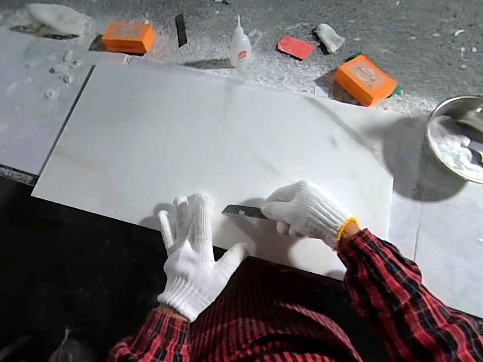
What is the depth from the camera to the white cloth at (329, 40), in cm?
52.0
